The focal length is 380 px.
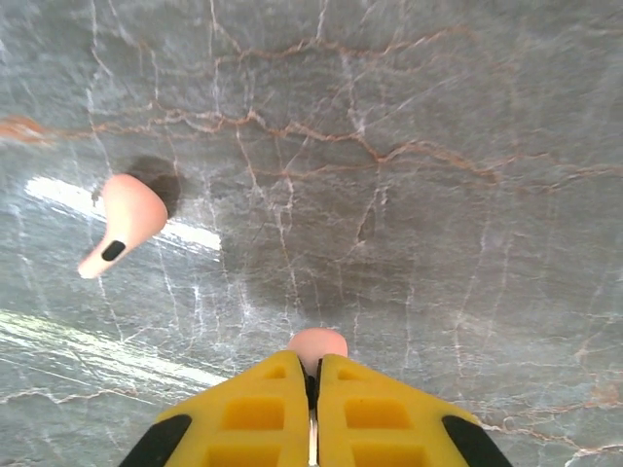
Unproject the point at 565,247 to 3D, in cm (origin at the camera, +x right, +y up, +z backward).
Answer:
(7.0, -0.5, -10.6)

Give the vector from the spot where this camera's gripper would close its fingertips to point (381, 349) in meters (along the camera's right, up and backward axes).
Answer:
(0.020, -0.002, -0.025)

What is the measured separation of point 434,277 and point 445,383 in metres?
0.041

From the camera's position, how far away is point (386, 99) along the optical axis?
3.53 inches

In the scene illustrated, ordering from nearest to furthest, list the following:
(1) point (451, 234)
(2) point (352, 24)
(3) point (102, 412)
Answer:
1. (2) point (352, 24)
2. (1) point (451, 234)
3. (3) point (102, 412)

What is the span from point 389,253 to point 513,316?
0.149ft

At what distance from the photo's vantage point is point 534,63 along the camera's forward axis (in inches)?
3.44

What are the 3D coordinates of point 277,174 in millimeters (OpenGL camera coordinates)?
(-9, 14, -96)

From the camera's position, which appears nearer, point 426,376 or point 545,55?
point 545,55

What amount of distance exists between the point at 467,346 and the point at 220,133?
3.81 inches

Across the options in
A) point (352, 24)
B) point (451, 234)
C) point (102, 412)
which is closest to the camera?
point (352, 24)

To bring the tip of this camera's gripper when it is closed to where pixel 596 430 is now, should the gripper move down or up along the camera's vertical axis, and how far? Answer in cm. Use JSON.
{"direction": "down", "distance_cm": 3.7}

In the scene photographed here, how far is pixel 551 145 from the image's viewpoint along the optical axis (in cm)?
9.5

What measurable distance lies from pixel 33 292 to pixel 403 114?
0.368 feet

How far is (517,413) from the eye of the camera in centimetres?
13.1

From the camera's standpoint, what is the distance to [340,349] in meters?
0.101

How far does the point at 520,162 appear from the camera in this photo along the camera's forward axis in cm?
9.6

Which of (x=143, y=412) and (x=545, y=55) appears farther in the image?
(x=143, y=412)

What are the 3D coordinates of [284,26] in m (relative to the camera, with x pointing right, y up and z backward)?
(-0.007, 0.045, -0.083)

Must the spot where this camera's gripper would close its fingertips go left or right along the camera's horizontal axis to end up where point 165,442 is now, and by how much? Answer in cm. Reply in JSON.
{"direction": "left", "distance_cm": 2.3}

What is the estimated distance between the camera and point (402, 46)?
0.085 m

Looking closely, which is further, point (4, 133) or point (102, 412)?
point (102, 412)

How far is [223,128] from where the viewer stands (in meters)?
0.091

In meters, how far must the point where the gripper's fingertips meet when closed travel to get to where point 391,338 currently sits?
0.033

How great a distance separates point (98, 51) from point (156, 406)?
4.20 inches

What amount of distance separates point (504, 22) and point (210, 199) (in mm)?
80

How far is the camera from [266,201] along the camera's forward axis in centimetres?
9.9
